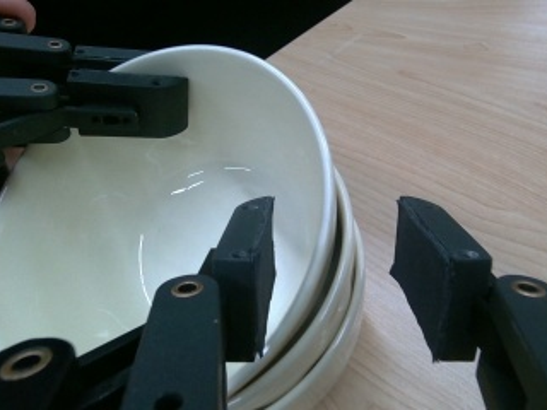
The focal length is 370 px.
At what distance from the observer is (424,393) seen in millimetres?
155

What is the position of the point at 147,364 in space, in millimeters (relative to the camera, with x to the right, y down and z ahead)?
(-17, 22, 52)

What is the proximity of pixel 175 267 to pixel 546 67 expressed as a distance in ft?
0.972

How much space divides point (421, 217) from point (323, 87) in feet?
0.931

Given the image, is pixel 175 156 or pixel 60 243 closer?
pixel 60 243

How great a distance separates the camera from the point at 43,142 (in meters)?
0.142

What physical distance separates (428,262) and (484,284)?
0.47 inches

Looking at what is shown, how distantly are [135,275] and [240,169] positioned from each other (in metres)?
0.068

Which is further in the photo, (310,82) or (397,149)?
(310,82)

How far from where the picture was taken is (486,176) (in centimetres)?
21.6

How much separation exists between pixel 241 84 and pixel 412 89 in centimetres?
21.1

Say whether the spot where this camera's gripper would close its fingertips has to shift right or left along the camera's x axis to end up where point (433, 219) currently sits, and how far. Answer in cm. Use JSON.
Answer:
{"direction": "right", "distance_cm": 1.8}

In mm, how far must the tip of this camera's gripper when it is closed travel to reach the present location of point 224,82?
72

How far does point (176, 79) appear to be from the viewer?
0.461ft

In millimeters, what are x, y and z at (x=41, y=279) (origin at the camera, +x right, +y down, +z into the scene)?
(-82, 27, 139)

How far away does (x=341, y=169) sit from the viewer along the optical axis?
26.3 cm

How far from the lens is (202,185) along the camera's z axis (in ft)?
0.586

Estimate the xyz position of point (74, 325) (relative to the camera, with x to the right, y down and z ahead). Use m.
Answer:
(-0.073, 0.045, 0.144)

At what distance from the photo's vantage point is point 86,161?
0.539 feet

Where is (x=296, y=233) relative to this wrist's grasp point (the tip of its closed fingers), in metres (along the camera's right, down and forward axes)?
(-0.008, 0.006, 0.059)

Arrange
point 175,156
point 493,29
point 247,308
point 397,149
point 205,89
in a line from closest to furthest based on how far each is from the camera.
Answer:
point 247,308 → point 205,89 → point 175,156 → point 397,149 → point 493,29

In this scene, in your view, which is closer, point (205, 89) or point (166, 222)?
point (205, 89)

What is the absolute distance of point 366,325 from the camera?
18.3 centimetres

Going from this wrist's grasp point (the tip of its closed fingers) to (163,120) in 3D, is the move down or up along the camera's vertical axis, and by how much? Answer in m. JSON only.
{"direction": "up", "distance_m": 0.038}

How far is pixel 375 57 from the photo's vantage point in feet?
1.154

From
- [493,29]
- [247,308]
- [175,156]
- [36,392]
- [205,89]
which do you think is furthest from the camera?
[493,29]

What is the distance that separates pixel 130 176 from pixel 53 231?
39 mm
